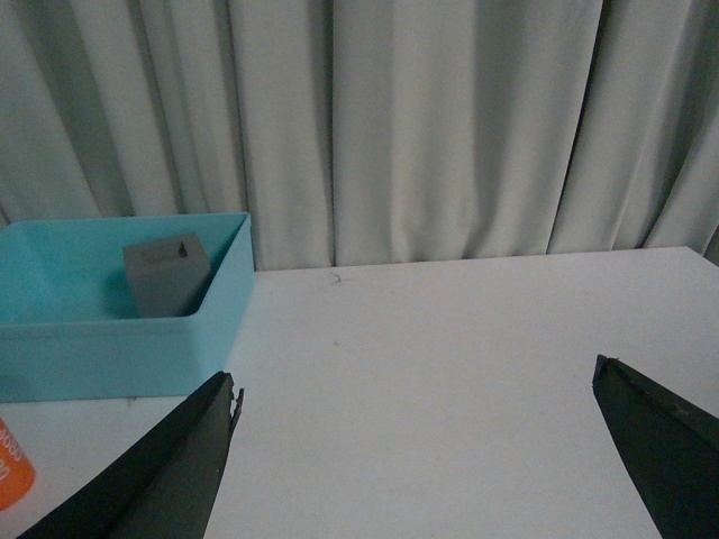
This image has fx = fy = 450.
**Does the surface at 446,75 or the surface at 256,416 sit farther from the camera? Answer in JSON.**
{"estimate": "surface at 446,75"}

**Where along the depth axis is the surface at 700,198, counting from the camera, in centimeters? Answer in JSON.**
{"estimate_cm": 63.2}

**How far from the surface at 700,198 is the surface at 367,459, in centimeters? Answer in JSON.**
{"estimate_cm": 60.2}

**does the surface at 499,313 sit closer to the lens than the surface at 367,459 does
Answer in JSON.**
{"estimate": false}

**The surface at 666,104 is how far from the surface at 298,28, in centimeters? Answer in JSON.**
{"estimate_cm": 46.6}

**Looking at this photo, what's the depth of the surface at 298,28, in centimeters? Answer in JSON.**
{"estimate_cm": 48.8}

**what is distance of the surface at 666,104 to the camera
Measure in centimeters. Answer in JSON.**
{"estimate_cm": 56.2}

